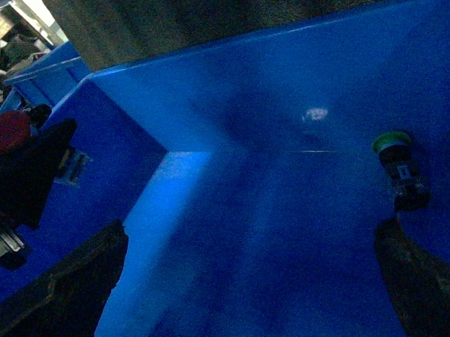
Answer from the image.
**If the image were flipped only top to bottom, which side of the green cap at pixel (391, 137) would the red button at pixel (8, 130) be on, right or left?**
left

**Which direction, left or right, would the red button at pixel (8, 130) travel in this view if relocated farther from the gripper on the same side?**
left

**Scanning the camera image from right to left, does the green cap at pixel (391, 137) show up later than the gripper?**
no

